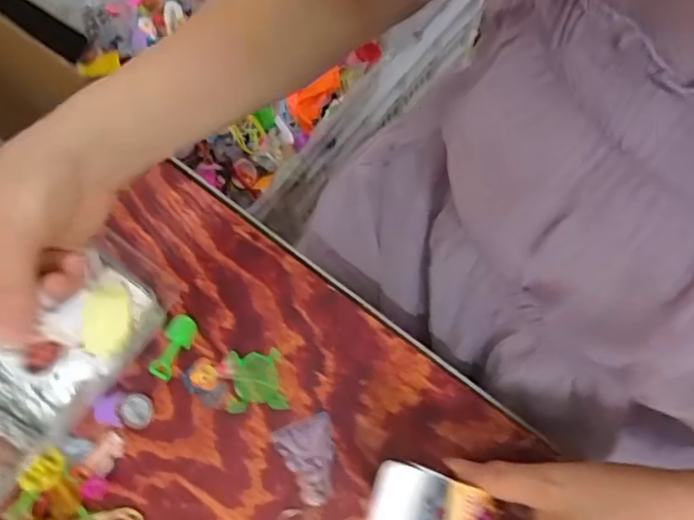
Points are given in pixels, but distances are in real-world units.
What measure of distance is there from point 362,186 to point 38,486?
0.348m

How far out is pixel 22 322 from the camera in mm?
296

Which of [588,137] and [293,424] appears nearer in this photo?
[588,137]

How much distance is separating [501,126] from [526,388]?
0.725 feet

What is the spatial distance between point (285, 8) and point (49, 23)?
56.4 cm

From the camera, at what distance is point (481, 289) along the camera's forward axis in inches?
16.31

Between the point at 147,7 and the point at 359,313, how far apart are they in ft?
2.086

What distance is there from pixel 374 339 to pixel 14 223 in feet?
0.839

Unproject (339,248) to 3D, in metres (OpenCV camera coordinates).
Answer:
(-0.007, -0.011, 0.551)

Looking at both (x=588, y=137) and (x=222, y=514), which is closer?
(x=588, y=137)

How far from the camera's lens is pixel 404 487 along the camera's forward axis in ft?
1.083

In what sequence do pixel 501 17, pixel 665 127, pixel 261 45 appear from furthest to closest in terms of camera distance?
pixel 261 45
pixel 501 17
pixel 665 127

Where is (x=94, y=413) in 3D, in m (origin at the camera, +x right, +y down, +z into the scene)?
(-0.182, 0.111, 0.413)

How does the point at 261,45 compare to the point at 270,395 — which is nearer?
the point at 261,45

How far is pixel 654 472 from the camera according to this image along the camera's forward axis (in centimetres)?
31.6

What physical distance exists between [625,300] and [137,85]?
0.269 metres

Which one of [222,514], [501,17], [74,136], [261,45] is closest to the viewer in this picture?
[501,17]

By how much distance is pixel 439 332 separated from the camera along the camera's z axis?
467mm

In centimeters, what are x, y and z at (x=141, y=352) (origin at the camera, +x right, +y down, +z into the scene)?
(-15.3, 6.9, 42.8)

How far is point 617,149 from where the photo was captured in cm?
22.3

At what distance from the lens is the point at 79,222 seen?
30.8 centimetres

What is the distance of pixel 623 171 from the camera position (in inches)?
8.91

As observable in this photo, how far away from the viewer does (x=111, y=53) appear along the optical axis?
787 mm
